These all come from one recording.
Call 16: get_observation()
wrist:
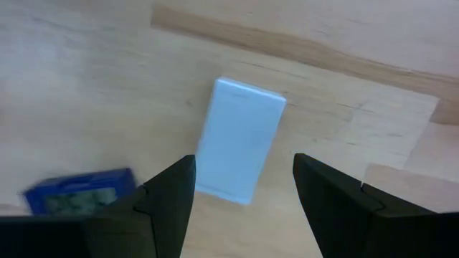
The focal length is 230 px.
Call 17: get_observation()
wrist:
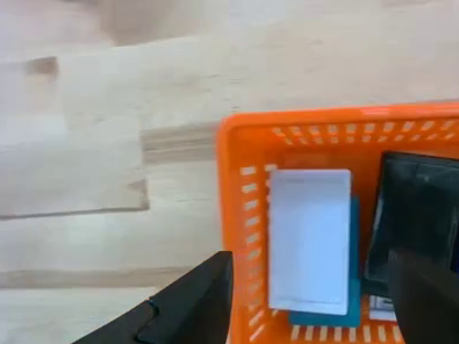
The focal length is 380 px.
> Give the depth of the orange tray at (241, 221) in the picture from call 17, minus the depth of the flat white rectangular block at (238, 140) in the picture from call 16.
0.025 m
